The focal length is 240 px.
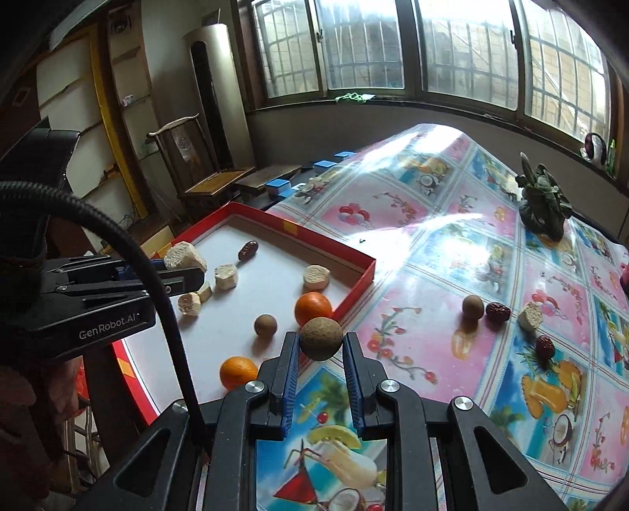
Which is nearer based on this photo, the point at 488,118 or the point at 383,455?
the point at 383,455

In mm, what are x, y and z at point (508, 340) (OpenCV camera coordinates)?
(193, 61, 181)

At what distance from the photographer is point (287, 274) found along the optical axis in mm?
275

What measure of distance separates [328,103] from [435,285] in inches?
58.34

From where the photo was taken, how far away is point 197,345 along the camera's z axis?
8.58 inches

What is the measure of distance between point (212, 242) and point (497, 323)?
38.4 cm

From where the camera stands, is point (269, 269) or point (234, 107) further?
point (234, 107)

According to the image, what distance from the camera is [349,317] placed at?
0.767ft

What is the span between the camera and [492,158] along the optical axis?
40.4 cm

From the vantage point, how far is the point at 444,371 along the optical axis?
7.00 inches

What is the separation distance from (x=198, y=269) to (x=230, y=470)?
15.4 centimetres

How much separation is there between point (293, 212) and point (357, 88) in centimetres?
142.0

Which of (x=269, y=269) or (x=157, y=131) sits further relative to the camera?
(x=157, y=131)

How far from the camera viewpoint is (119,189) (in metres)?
1.335

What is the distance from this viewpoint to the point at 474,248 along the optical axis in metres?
0.278

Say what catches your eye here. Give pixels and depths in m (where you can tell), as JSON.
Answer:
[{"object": "dark leafy plant", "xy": [545, 206]}, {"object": "brown round fruit", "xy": [321, 338], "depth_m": 0.114}]

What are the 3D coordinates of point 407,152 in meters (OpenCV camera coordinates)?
(0.176, -0.247, 0.401)

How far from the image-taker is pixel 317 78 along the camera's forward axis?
4.404 feet
